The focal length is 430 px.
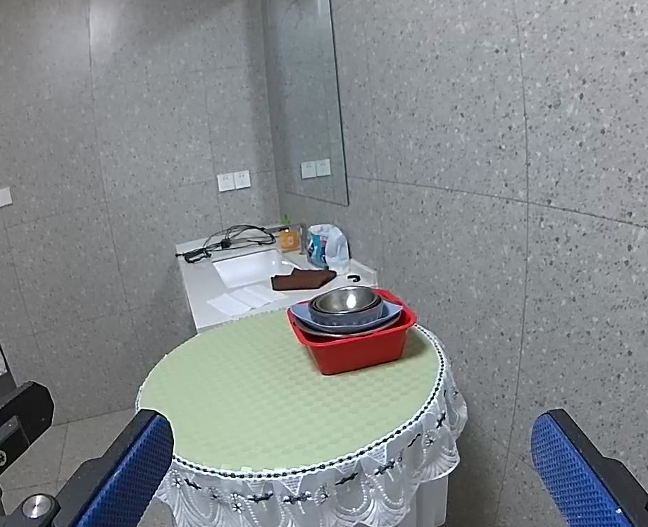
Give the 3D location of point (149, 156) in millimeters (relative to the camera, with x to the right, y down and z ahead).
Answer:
(-899, -555, 2069)

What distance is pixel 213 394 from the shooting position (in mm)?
748

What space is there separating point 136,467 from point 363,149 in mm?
1308

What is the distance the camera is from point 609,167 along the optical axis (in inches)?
22.07

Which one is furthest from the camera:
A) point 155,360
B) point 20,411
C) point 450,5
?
point 155,360

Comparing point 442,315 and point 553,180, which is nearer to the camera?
point 553,180

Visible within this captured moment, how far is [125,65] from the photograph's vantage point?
6.249 feet

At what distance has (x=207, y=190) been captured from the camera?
2.22 m

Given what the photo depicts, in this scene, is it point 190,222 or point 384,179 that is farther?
point 190,222

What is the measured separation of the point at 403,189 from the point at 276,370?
0.62m

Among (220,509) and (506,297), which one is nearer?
(220,509)

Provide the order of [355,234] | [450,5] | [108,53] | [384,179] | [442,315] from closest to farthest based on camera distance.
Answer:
[450,5] < [442,315] < [384,179] < [355,234] < [108,53]

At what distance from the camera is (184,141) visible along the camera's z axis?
2.12 m

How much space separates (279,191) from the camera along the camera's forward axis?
2.32 m

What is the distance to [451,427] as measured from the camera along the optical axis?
0.69m

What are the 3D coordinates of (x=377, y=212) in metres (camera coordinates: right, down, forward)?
(0.165, -0.158, 1.330)

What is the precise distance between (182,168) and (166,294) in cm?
67.3

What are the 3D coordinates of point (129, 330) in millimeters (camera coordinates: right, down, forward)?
(-1073, 356, 2208)

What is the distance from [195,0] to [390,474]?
2341 millimetres

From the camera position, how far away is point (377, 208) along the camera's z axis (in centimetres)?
132.5

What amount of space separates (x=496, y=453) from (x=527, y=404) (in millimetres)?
213

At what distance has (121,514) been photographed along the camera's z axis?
0.268ft

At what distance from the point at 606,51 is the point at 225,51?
2012 millimetres
